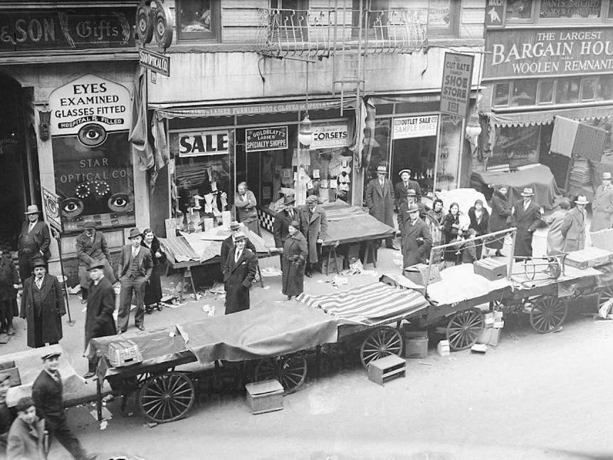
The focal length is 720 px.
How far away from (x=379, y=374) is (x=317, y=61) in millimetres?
9008

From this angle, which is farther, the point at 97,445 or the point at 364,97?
the point at 364,97

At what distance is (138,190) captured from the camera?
1652 centimetres

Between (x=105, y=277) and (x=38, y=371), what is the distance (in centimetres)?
188

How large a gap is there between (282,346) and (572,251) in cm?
750

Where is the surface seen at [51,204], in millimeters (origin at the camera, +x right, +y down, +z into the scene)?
(-4840, -493, 13596)

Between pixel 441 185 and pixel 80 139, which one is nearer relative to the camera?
pixel 80 139

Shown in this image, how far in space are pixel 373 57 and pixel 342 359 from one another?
907 centimetres

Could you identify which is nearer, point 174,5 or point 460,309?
point 460,309

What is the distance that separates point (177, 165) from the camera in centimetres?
1696

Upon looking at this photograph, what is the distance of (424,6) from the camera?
19.5m

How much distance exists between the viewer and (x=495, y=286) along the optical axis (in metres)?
13.3

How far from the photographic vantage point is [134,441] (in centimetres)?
1029

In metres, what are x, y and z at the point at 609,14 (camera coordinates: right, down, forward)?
(9.49, -6.76, 22.72)

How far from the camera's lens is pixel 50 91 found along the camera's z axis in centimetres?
1509

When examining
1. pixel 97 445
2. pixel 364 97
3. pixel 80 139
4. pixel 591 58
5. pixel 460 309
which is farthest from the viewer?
pixel 591 58

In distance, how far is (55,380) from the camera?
31.0ft

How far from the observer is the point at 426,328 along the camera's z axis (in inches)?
534

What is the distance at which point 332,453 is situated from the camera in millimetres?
10248

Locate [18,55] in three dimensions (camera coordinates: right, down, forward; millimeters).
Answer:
(-5793, -3520, 14410)

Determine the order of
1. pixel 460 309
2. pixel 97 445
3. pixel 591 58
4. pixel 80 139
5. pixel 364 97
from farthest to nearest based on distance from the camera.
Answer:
pixel 591 58, pixel 364 97, pixel 80 139, pixel 460 309, pixel 97 445

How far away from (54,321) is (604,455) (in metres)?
8.94

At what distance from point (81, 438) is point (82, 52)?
27.3ft
